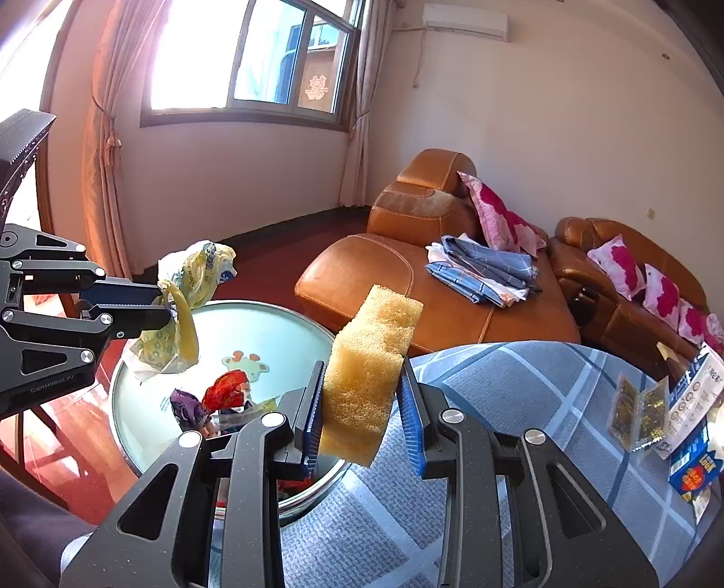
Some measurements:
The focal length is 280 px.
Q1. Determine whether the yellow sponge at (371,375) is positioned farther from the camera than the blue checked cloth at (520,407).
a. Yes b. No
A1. b

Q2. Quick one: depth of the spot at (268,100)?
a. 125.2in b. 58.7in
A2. b

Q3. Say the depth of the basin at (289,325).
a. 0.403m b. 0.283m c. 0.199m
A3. b

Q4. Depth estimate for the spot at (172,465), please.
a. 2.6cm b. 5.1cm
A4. b

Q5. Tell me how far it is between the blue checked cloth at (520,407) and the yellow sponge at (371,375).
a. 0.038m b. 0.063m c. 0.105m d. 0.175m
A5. d

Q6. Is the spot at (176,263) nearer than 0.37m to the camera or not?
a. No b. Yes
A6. b

